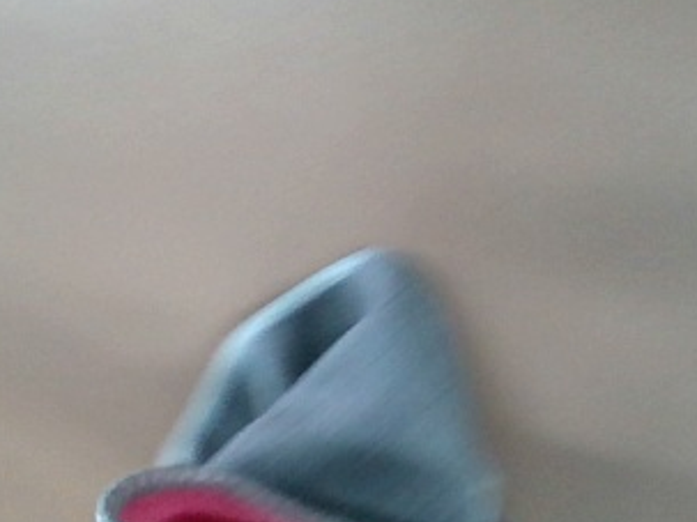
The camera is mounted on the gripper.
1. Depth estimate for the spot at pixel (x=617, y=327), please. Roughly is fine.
about 0.29 metres
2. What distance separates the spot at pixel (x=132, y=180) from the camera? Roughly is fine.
about 0.30 metres
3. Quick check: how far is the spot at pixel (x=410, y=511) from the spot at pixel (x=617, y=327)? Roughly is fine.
about 0.09 metres
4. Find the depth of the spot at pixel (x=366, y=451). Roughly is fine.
about 0.27 metres
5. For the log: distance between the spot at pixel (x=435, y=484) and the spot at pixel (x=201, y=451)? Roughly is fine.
about 0.08 metres
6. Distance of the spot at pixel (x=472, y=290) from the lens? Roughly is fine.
about 0.29 metres
